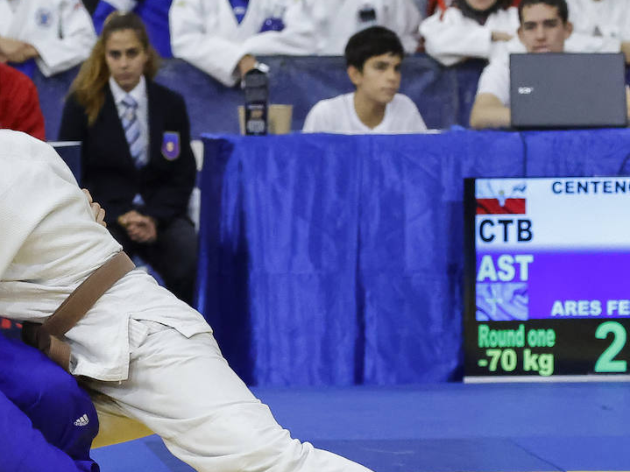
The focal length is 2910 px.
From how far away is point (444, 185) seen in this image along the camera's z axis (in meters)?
11.5

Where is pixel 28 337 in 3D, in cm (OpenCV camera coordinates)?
(-61, 22, 616)

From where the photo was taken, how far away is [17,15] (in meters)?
14.6

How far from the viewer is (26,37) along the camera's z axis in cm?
1451

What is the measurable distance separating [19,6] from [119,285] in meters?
8.84

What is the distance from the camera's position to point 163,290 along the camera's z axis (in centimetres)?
614

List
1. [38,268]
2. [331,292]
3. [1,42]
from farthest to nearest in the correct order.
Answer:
1. [1,42]
2. [331,292]
3. [38,268]

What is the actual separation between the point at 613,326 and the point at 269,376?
1.35 metres

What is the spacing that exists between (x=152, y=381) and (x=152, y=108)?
6877mm

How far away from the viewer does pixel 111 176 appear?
12538mm

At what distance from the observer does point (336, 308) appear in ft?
37.5

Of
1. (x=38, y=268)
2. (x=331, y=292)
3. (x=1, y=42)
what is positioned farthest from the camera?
(x=1, y=42)

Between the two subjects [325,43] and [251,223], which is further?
[325,43]

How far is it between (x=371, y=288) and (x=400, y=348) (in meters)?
0.26

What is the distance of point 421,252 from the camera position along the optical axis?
1145cm

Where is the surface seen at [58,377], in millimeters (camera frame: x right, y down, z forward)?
(-511, 283, 5789)

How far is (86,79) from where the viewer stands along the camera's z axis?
12.5 metres

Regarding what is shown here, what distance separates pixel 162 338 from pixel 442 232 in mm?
5690

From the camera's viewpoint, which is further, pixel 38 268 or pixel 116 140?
pixel 116 140

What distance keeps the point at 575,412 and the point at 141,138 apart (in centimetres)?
314

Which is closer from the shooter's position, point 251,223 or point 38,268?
point 38,268

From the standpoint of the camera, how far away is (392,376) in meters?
11.5

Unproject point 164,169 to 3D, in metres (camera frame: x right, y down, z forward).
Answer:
(-0.65, -0.29, 12.62)
